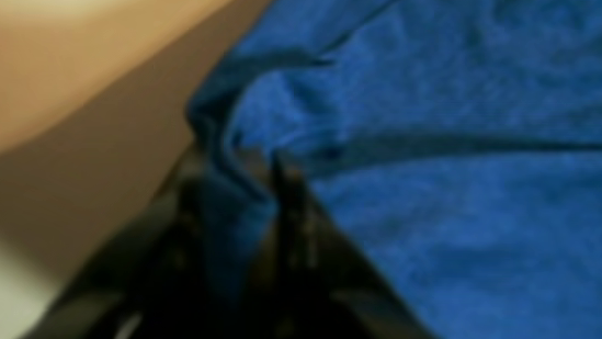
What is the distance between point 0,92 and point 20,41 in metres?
0.016

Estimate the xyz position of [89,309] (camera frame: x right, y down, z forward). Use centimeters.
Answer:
(-2.8, 1.8, 7.5)

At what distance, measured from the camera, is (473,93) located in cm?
18.9

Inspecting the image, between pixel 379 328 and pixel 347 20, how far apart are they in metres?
0.117

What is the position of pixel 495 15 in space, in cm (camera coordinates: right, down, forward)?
(5.8, -4.6, 19.2)

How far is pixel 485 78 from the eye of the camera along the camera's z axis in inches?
7.49

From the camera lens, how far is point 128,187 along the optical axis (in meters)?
0.175

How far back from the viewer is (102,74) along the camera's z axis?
0.177 meters

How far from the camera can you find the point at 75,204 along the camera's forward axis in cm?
16.8

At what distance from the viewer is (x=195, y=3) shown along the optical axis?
0.628 feet

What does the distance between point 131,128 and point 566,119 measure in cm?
13.6

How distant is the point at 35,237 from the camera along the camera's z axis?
0.162 m

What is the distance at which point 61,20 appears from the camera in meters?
0.174

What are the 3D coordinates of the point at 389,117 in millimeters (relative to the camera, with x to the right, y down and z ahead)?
(25, -15, 179)

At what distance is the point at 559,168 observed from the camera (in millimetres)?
196
